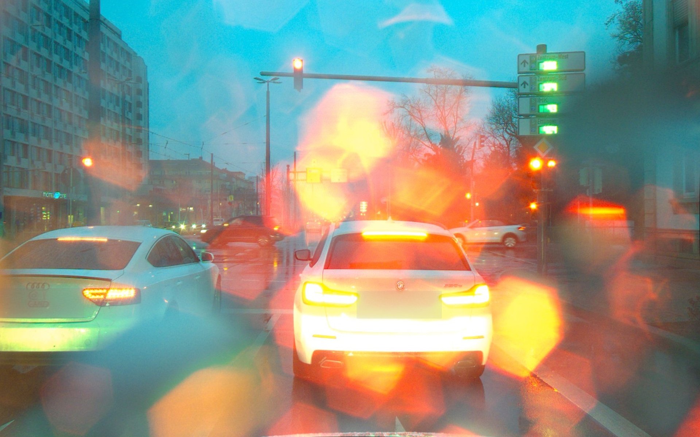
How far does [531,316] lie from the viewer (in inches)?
191

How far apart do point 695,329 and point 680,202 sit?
10.2 metres

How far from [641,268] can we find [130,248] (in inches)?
573

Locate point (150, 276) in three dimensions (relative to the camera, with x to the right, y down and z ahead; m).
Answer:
(-1.96, 0.56, 5.61)

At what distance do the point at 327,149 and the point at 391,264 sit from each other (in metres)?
64.8

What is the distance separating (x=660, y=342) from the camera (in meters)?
7.66

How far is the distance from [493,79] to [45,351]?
46.0 ft

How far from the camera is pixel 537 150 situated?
1649cm

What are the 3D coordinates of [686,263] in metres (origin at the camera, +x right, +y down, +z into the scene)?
(9.26, 1.31, 16.48)

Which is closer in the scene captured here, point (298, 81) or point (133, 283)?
point (133, 283)

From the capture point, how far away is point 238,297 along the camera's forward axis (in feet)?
38.8

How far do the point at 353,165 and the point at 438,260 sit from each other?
64689mm

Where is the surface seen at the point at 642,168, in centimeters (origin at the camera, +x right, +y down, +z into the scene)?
(765, -118, 1572)

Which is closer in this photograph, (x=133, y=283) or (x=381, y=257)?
(x=381, y=257)

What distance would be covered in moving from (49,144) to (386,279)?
82.8 metres

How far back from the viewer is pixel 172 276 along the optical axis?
6.08 metres

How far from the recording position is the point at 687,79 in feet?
54.1

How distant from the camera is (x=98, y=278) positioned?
508 centimetres

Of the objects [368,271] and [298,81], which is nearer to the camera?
[368,271]

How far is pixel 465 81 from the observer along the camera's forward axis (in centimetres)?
1674

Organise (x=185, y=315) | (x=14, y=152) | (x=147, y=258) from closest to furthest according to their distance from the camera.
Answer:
(x=147, y=258), (x=185, y=315), (x=14, y=152)

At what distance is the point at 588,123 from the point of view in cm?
1608

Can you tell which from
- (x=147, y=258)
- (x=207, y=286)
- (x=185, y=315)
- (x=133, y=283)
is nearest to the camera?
(x=133, y=283)
